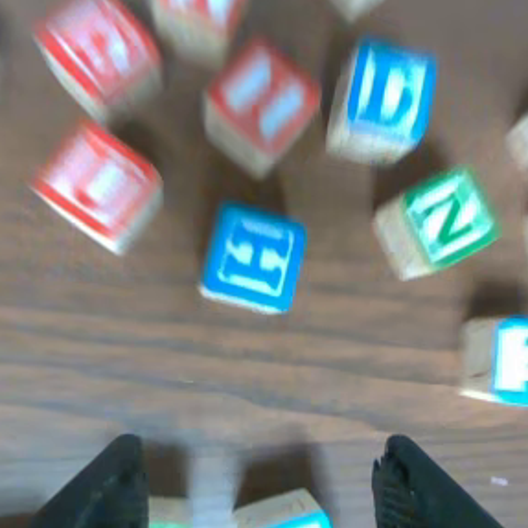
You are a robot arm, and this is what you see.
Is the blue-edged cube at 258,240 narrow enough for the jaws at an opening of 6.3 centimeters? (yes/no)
Yes
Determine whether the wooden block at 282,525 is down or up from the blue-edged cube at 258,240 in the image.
Down
